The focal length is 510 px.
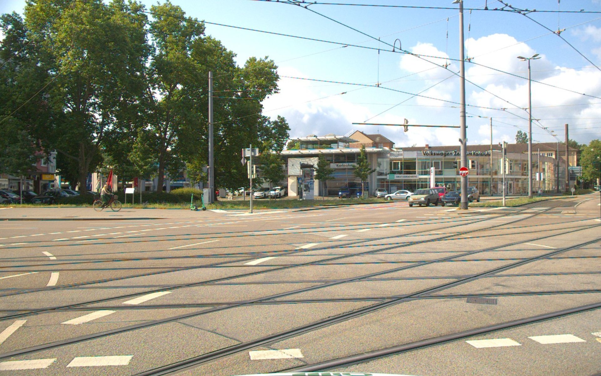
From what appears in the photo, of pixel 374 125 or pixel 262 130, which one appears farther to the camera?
pixel 262 130

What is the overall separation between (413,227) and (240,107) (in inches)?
1606

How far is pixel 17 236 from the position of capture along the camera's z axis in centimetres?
1806

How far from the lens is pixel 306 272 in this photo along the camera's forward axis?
9.29 m

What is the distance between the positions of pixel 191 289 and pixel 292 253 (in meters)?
4.72

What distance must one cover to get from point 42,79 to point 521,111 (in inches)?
1594

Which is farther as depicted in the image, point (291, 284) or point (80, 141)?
point (80, 141)

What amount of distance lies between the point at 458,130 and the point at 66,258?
28.1m

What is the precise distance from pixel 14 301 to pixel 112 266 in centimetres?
331

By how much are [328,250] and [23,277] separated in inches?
263

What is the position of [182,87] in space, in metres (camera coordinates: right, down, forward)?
(-13.61, -10.24, 55.69)

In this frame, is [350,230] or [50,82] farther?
[50,82]

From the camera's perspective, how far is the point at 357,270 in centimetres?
968

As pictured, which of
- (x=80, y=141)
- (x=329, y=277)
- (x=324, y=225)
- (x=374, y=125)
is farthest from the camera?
(x=80, y=141)

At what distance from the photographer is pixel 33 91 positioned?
4287 centimetres

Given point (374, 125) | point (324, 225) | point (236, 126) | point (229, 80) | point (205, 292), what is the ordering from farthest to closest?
1. point (229, 80)
2. point (236, 126)
3. point (374, 125)
4. point (324, 225)
5. point (205, 292)

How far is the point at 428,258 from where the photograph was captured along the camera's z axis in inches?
438

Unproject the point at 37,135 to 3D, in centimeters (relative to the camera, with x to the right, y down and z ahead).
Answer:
(-2508, -438, 4731)

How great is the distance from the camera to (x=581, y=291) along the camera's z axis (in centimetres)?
734

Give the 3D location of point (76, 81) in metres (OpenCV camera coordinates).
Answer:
(-20.56, -8.84, 45.36)

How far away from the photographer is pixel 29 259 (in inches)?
465

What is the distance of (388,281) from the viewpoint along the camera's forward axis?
8277 millimetres

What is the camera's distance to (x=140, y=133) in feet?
162
